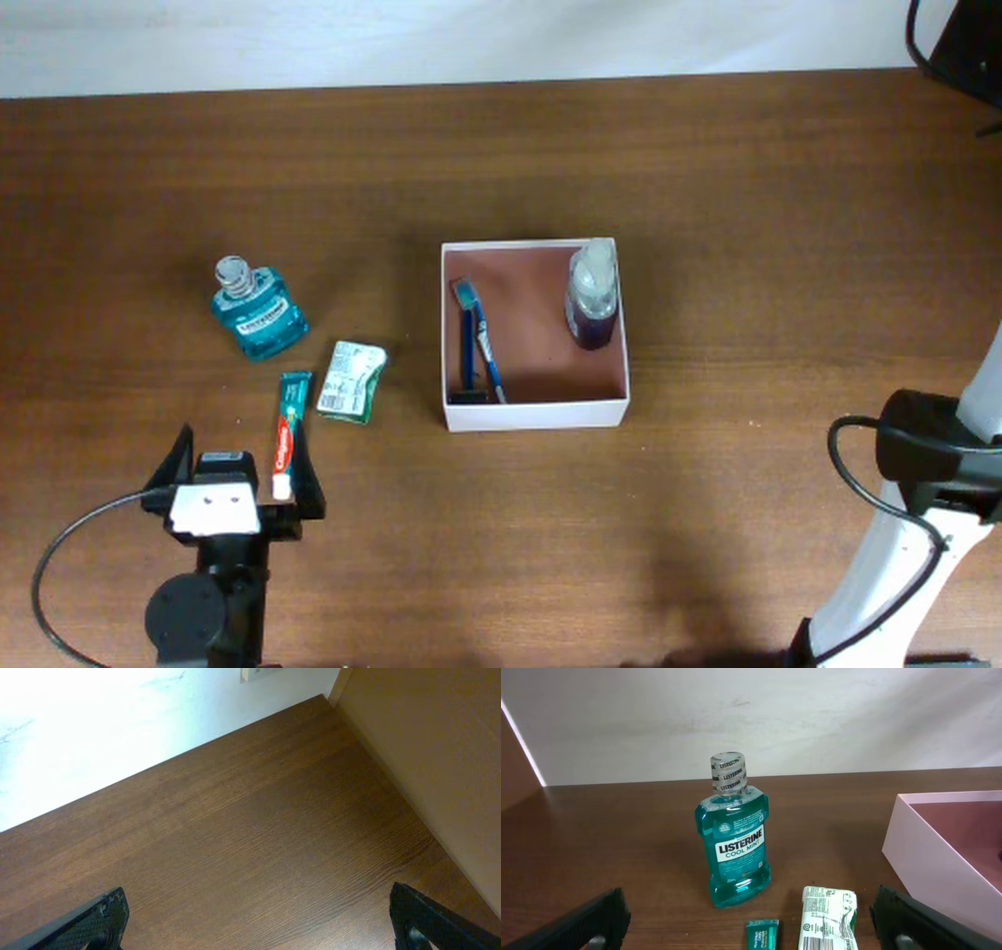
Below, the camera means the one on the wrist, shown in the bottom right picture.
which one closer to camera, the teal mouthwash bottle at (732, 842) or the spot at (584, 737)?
The closer one is the teal mouthwash bottle at (732, 842).

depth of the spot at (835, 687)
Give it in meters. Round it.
Somewhere near 0.52 m.

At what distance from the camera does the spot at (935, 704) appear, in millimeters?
Roughly 536 mm.

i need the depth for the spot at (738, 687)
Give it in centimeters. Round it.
It's 52 cm away.

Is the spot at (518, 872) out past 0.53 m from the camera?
no

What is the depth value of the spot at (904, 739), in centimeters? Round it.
Roughly 58 cm from the viewpoint.

